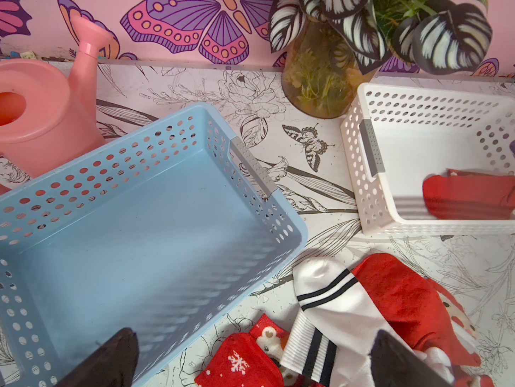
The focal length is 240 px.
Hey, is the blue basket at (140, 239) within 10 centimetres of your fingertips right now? nope
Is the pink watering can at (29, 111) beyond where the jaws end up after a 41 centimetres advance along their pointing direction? nope
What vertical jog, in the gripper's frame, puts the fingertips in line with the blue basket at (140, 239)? The up/down offset of the blue basket at (140, 239) from the tool axis, in the gripper's frame, is 8.7 centimetres down.
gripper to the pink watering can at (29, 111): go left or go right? From what I can see, left.
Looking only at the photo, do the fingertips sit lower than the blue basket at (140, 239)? Yep.
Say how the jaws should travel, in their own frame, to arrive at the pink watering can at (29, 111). The gripper should go 21.5 centimetres to the left, 6.3 centimetres up and 18.0 centimetres forward.
